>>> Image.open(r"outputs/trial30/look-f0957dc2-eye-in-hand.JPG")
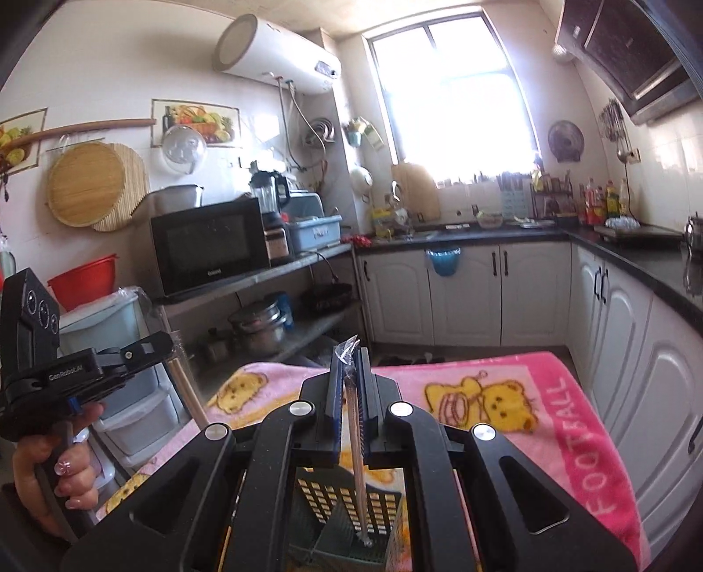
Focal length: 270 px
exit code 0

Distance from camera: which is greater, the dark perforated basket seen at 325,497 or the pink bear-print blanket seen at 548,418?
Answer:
The pink bear-print blanket
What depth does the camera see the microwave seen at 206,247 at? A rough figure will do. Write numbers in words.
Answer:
Seven hundred seventy-seven millimetres
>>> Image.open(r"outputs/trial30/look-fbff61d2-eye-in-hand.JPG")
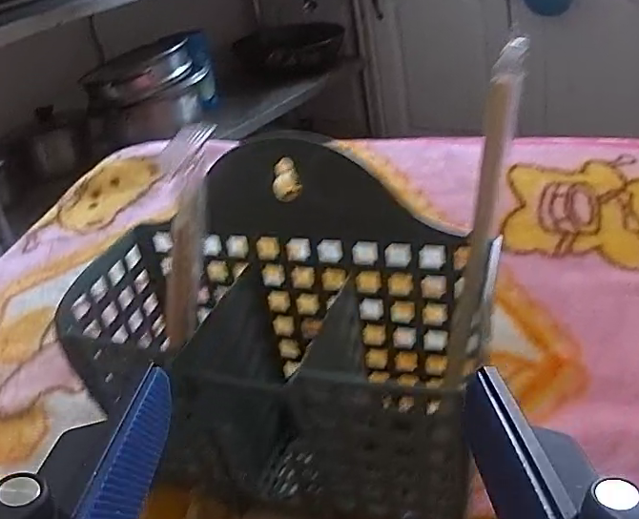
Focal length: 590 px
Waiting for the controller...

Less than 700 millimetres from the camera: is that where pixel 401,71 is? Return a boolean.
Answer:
False
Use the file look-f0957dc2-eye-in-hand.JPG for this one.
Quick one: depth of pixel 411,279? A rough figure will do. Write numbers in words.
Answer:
One thousand five hundred eight millimetres
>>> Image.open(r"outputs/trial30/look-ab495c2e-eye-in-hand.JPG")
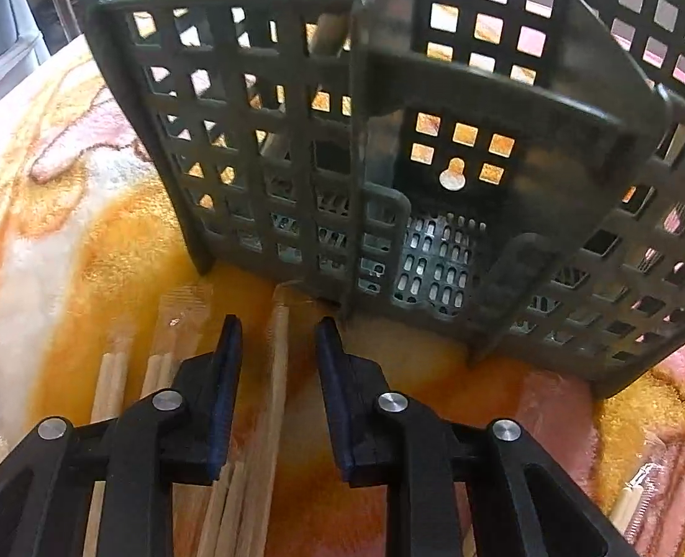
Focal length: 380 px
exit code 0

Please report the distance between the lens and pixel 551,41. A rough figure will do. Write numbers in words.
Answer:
Eighty-nine millimetres
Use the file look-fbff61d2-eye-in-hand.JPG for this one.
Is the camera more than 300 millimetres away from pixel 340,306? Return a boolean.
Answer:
False
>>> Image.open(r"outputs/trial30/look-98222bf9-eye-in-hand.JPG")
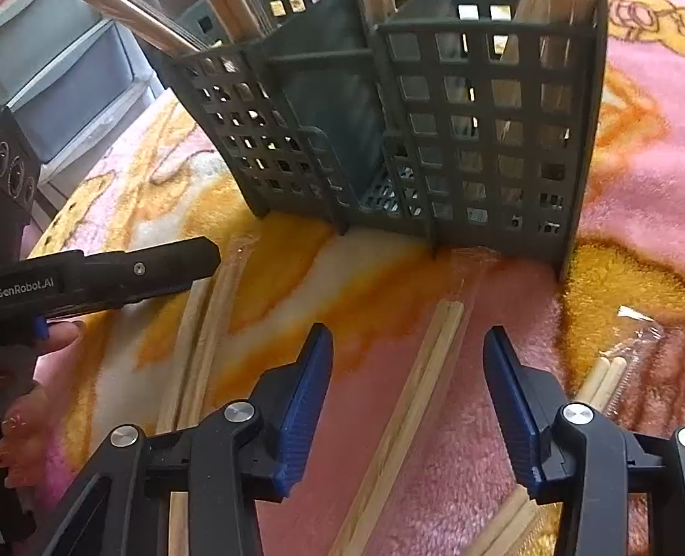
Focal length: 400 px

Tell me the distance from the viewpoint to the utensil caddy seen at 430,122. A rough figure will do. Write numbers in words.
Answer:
One hundred twenty-two millimetres
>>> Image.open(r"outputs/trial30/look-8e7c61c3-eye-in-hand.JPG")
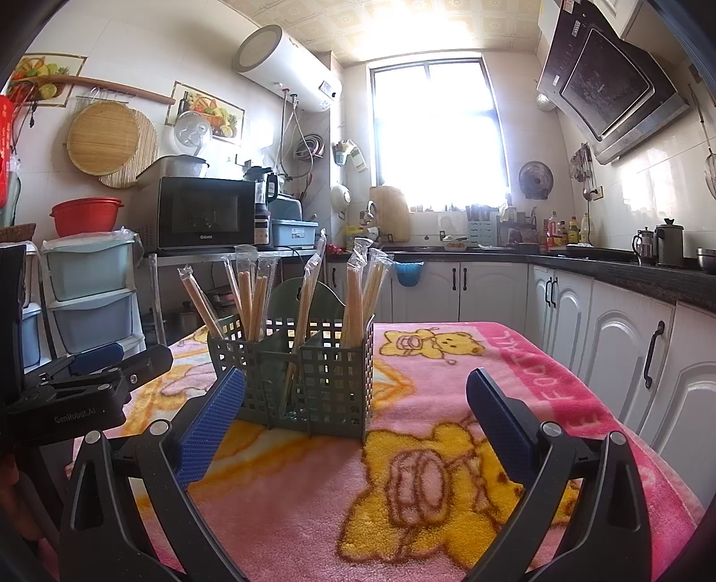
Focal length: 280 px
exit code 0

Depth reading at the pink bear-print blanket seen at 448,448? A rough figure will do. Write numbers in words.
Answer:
Two hundred thirty-one millimetres
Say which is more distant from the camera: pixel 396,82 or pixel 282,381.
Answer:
Pixel 396,82
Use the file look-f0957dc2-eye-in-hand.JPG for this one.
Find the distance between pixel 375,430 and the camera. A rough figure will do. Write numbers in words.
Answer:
Seventy-two millimetres
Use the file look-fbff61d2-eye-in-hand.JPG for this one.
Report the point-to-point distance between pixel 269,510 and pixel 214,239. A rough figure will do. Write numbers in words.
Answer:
One hundred thirty-four millimetres
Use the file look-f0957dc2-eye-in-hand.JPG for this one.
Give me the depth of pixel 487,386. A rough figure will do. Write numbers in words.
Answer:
Four hundred forty-eight millimetres
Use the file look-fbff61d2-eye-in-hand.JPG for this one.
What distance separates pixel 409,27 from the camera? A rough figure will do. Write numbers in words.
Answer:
One thousand five hundred twenty-three millimetres
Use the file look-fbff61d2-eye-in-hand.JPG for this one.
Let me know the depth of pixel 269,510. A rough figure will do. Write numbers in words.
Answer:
Two hundred sixty-six millimetres
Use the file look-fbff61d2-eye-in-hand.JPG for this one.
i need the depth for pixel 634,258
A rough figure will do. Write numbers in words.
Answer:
Three hundred eighty-six millimetres
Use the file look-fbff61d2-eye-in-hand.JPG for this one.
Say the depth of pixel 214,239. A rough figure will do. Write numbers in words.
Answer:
Two hundred seventy-three millimetres
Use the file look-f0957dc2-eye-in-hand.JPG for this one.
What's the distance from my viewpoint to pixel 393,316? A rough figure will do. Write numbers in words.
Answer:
One thousand six hundred forty-nine millimetres
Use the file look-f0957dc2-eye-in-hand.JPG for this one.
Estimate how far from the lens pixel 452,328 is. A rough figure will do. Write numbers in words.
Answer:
One thousand four hundred seventy-nine millimetres
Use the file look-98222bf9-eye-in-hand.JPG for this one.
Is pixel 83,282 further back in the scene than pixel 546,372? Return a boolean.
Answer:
True
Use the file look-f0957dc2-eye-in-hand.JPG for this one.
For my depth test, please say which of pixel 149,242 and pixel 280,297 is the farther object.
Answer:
Pixel 280,297
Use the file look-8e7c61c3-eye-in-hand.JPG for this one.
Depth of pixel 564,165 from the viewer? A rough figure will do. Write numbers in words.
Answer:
One thousand four hundred ninety-three millimetres
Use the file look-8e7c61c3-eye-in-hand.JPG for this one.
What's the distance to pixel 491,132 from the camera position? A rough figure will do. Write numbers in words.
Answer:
One thousand eight hundred fourteen millimetres
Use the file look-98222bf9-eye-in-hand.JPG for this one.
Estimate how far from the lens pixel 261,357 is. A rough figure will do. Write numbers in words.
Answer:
One hundred seventy-five millimetres
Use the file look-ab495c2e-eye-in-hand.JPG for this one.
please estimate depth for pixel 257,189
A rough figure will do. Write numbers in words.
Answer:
Ninety-seven millimetres
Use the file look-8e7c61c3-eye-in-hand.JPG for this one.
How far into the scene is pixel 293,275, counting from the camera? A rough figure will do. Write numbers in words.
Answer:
One thousand nine hundred six millimetres
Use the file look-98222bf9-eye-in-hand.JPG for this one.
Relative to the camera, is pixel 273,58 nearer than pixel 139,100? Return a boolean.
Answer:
True
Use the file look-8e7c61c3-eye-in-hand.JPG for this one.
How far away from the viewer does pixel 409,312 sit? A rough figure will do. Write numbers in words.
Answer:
One thousand six hundred twenty-six millimetres
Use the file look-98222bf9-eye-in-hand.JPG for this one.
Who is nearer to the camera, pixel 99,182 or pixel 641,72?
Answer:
Pixel 641,72
